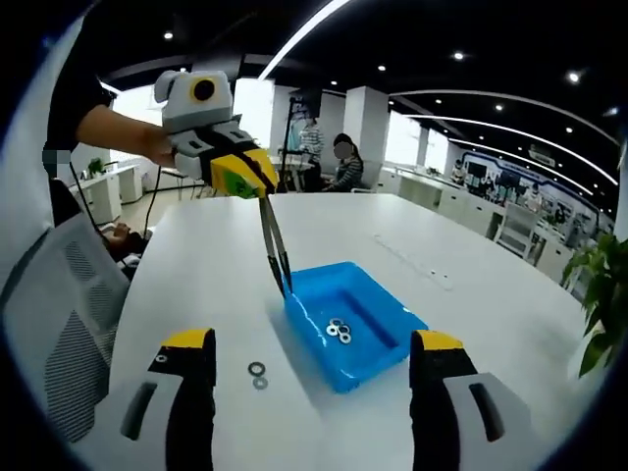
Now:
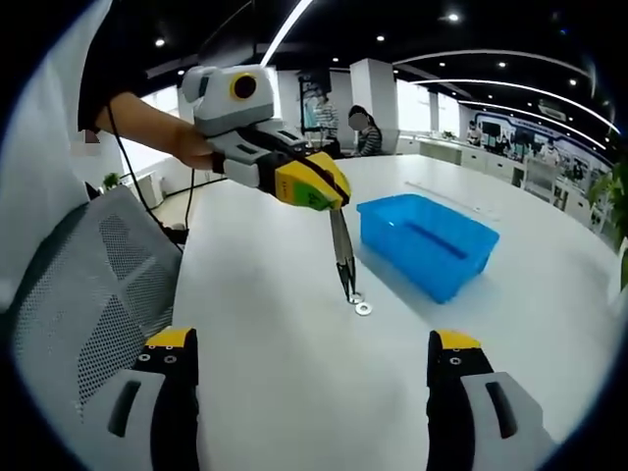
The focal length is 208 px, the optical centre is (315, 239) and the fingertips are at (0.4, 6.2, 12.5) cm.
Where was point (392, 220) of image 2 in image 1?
[324, 290]
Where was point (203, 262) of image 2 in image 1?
[150, 284]
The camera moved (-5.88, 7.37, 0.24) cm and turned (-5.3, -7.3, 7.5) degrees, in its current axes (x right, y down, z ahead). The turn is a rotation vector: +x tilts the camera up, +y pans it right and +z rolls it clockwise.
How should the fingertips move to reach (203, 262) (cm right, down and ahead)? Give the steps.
Same point in image 1: (150, 284)
Lens distortion: too large to triangulate
Depth by eye ≈ 26.8 cm
Right of the camera ≈ -16.1 cm
Down from the camera ≈ 3.3 cm
Offset = (right, down, depth) − fingertips = (-16.1, 3.3, 26.8) − (0.4, 6.2, 12.5) = (-16.5, -2.9, 14.3) cm
Between the fingers? no
